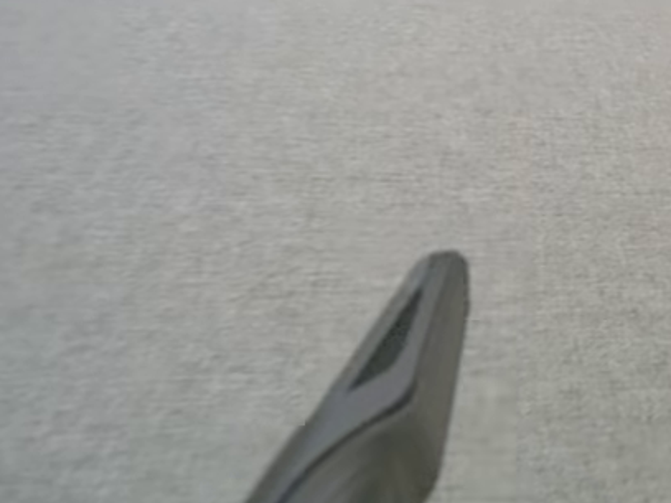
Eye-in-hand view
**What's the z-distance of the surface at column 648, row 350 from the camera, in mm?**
~173 millimeters

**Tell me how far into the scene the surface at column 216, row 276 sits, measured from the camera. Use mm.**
~207 millimeters

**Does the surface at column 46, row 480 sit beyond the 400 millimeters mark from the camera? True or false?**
false

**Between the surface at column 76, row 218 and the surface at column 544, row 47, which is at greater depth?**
the surface at column 544, row 47

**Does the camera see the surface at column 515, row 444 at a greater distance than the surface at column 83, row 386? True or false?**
false

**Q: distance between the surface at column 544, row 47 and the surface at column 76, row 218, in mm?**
~164 millimeters

